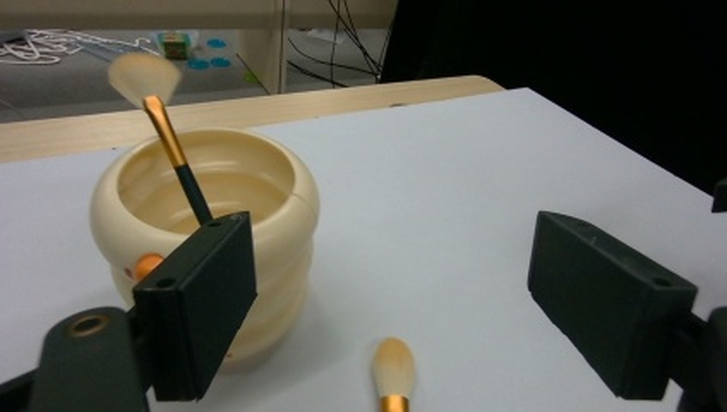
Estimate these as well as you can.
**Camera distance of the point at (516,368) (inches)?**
9.6 in

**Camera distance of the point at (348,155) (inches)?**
15.0 in

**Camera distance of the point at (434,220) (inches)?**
13.2 in

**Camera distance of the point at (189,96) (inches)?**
66.1 in

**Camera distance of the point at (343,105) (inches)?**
19.7 in

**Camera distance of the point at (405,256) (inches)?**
11.7 in

